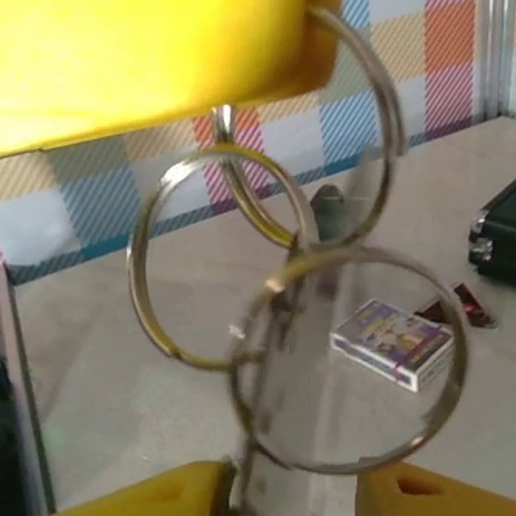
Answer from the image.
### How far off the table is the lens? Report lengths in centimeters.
34.9

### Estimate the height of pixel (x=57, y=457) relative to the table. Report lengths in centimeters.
0.0

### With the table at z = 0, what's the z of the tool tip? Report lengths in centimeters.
26.9

